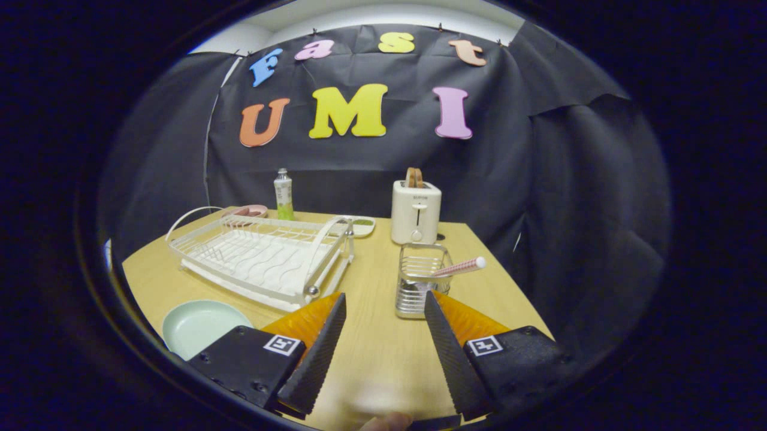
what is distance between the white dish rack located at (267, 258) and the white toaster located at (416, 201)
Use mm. 382 millimetres.
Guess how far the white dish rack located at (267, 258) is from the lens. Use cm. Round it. 36 centimetres.
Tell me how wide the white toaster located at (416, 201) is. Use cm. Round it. 12 centimetres.
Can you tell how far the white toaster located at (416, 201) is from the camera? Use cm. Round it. 46 centimetres.
